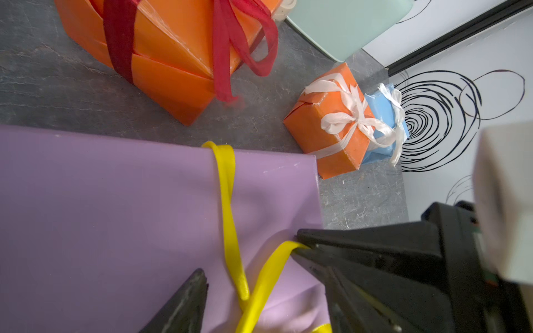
Question: To approach the yellow ribbon at (x=252, y=302) from the side facing the white bow at (x=334, y=121), do I come in from the right or left, in the camera view?
Answer: Right.

Question: If you slide a sheet of paper down over the printed photo from its top edge, which of the yellow ribbon at (x=252, y=302) or the white bow at (x=334, y=121) gets hidden first?
Answer: The white bow.

Question: From the camera's viewpoint, on which side of the white bow at (x=334, y=121) is the yellow ribbon at (x=252, y=302) not located: right or left?
Answer: Right.

